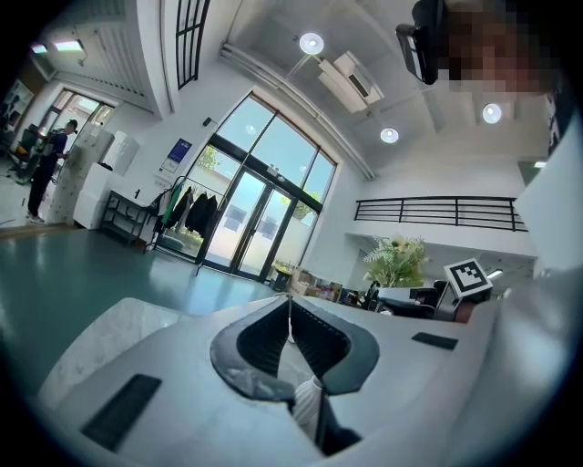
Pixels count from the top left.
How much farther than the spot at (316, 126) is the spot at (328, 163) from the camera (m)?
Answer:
About 0.88 metres
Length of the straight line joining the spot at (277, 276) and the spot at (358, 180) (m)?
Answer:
About 4.50 metres
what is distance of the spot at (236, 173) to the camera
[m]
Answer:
About 2.89 metres
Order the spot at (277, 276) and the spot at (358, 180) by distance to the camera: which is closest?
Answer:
The spot at (277, 276)
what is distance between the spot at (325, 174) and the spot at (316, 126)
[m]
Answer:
About 1.57 metres
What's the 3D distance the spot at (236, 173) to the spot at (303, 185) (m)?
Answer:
About 1.90 metres
